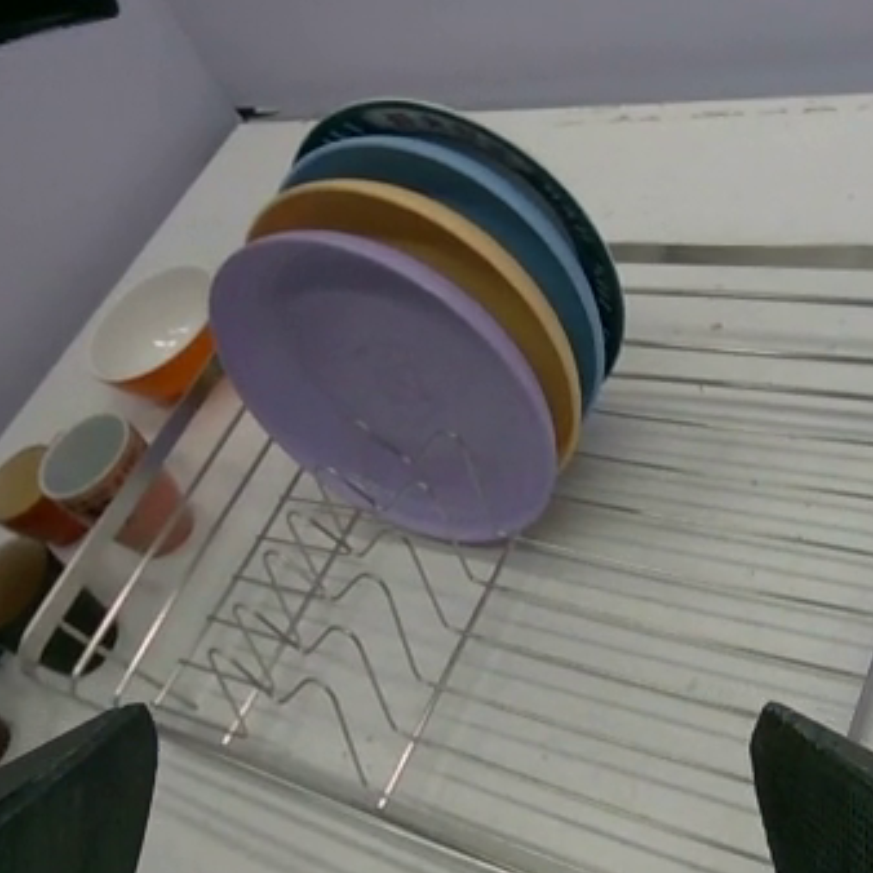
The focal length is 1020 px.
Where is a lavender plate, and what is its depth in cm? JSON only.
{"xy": [362, 360], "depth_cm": 51.7}
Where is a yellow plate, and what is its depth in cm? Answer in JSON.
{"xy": [396, 218], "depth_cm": 44.1}
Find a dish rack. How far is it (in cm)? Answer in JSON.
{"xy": [533, 703], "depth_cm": 50.8}
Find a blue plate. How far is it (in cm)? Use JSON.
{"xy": [430, 169], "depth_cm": 45.0}
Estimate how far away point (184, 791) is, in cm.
56.5
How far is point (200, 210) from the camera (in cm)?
91.4
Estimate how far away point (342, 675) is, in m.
0.56
